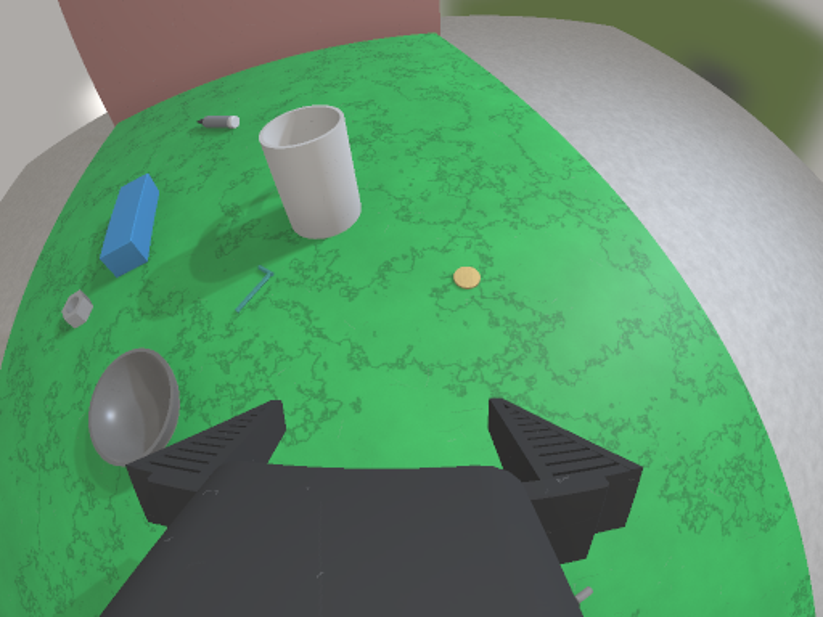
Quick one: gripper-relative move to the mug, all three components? 0.059 metres to the left; 0.117 metres up; 0.135 metres forward
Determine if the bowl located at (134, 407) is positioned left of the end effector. Yes
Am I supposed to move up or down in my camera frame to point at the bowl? Down
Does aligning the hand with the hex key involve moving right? No
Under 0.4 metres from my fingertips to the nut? Yes
